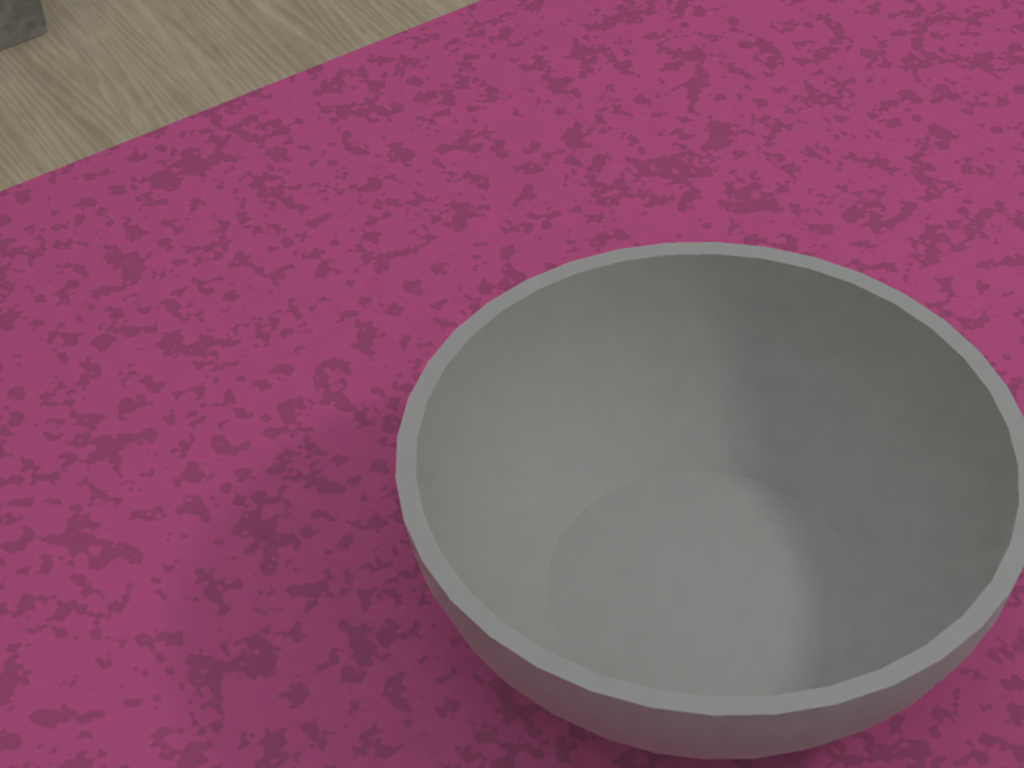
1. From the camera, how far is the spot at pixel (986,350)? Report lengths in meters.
0.356
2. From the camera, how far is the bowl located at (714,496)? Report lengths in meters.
0.326
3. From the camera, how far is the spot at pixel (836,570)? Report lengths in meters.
0.315
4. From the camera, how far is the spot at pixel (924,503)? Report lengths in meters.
0.311
